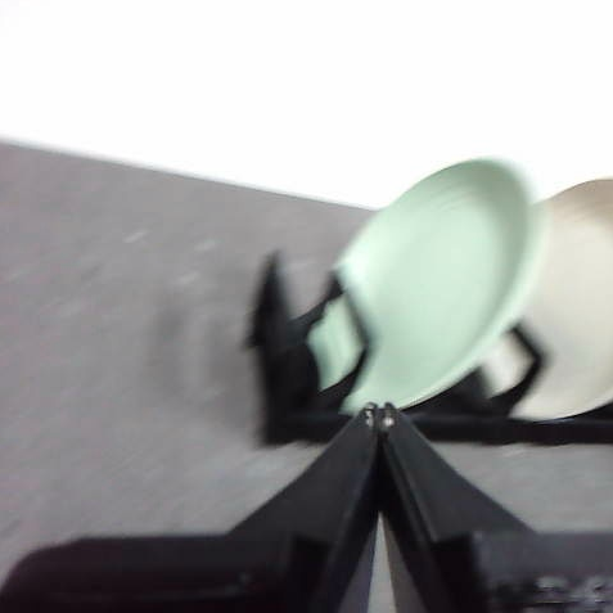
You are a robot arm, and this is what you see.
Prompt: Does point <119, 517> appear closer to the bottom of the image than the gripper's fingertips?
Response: yes

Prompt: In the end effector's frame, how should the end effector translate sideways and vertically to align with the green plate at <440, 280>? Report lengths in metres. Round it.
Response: 0.04 to the right / 0.06 down

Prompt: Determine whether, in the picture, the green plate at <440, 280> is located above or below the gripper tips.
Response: above

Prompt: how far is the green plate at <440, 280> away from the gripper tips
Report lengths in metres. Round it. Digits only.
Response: 0.29

